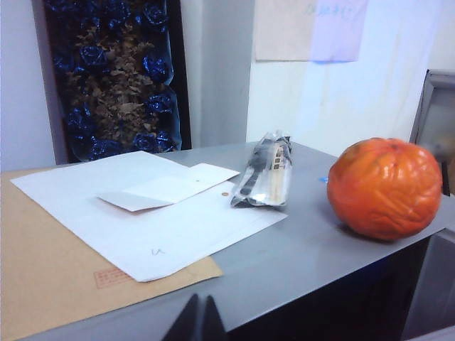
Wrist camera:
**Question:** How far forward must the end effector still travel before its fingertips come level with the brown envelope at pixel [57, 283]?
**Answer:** The brown envelope at pixel [57, 283]: 5.8 centimetres.

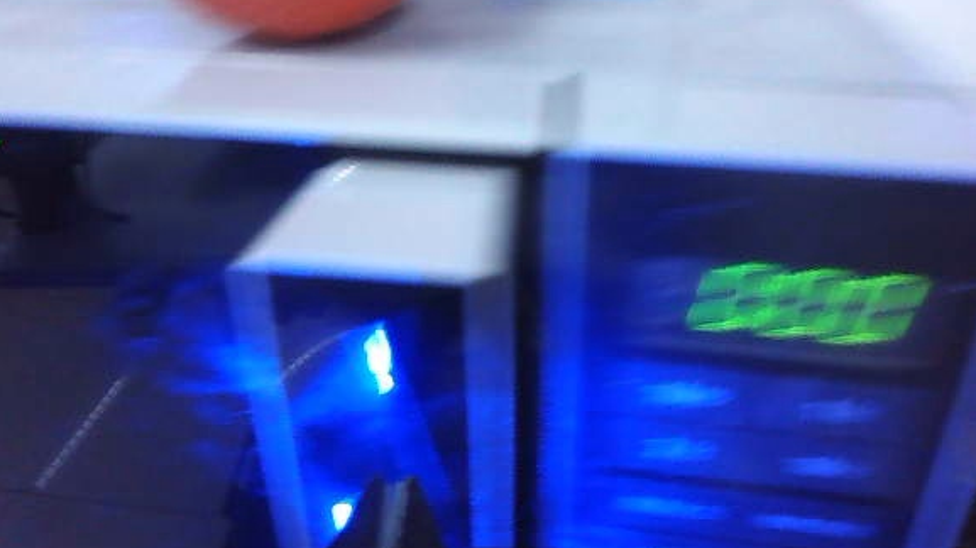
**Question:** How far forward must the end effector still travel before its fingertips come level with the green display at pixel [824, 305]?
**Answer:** The green display at pixel [824, 305]: 4.5 centimetres.

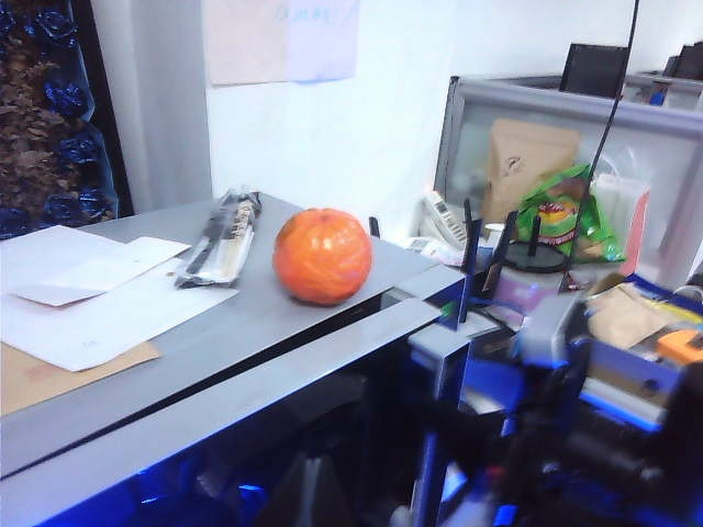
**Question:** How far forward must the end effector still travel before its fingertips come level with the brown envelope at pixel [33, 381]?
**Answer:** The brown envelope at pixel [33, 381]: 15.0 centimetres.

